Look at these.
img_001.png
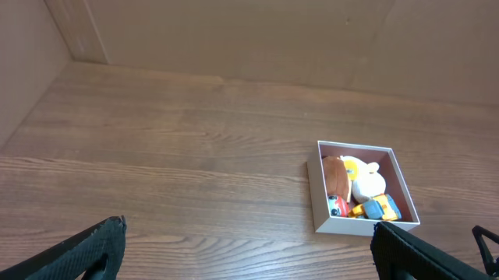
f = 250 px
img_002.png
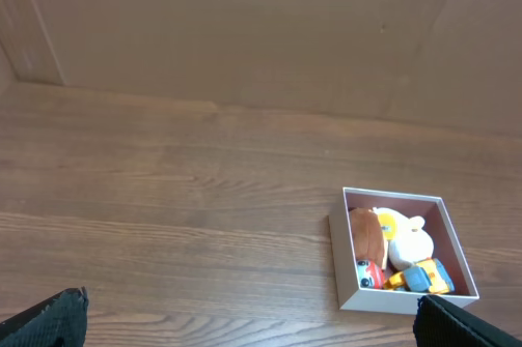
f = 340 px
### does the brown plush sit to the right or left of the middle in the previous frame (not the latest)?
right

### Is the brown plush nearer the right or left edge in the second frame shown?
right

